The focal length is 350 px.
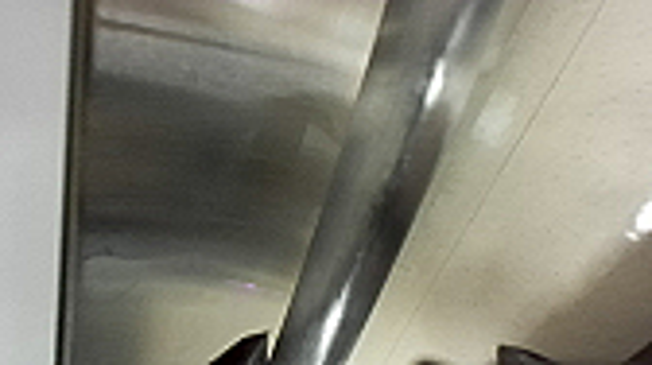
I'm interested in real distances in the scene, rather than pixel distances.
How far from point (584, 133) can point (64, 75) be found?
0.84 meters

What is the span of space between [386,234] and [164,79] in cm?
12.1

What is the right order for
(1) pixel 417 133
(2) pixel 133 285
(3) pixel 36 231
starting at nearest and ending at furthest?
(1) pixel 417 133
(3) pixel 36 231
(2) pixel 133 285

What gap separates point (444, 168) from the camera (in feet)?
2.49

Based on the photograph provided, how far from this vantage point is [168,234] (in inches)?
8.67

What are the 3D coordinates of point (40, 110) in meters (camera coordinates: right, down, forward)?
(-0.103, -0.026, 0.127)

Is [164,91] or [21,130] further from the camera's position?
[164,91]

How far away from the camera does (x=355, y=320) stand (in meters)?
0.11

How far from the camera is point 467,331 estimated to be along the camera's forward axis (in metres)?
0.86

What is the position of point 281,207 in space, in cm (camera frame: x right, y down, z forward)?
(-3.2, 1.9, 25.8)

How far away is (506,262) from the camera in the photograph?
31.09 inches

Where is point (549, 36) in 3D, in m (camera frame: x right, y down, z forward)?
(0.442, -0.287, 0.691)

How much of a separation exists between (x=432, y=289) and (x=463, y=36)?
85.2 centimetres

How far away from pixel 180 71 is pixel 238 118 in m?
0.04

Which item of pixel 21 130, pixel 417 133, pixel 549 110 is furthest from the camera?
pixel 549 110

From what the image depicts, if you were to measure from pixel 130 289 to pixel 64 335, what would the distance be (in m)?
0.04

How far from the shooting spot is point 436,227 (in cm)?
81.2

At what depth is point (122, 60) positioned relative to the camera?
0.461 ft

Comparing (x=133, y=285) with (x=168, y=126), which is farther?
(x=133, y=285)

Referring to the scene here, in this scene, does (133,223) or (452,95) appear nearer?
(452,95)

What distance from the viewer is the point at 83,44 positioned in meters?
0.13

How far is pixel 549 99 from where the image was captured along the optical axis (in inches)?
28.27

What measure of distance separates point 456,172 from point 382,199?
0.74m
